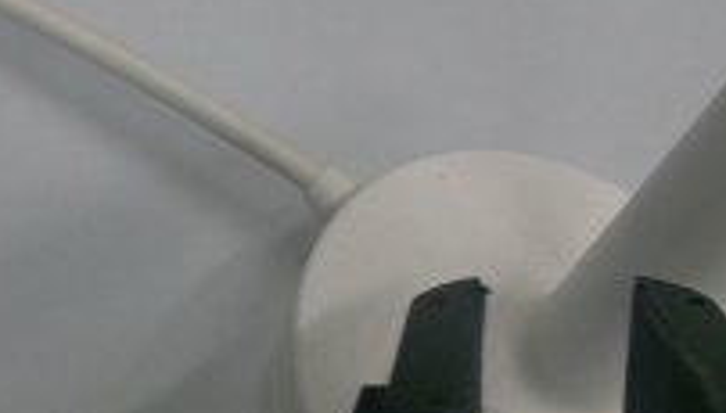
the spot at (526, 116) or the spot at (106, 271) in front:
The spot at (106, 271).
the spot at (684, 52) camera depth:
10.6in.
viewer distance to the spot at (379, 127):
8.0in.
